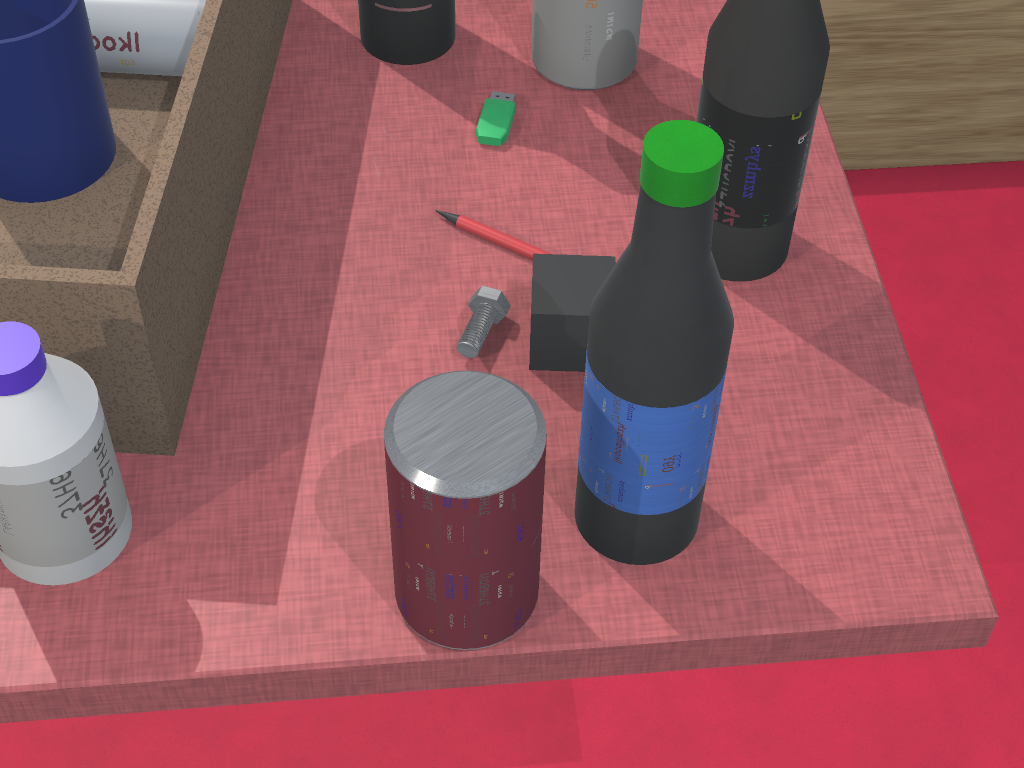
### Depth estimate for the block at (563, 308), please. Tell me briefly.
Depth: 79.7 cm.

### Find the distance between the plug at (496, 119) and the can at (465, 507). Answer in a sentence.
My estimate is 37.4 cm.

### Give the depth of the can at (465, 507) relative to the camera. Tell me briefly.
About 63.1 cm.

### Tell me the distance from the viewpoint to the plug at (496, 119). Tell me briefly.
Maybe 94.3 cm.

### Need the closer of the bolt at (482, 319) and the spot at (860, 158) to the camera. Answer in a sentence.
The bolt at (482, 319) is closer.

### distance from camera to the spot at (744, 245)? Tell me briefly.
85.0 cm from the camera.

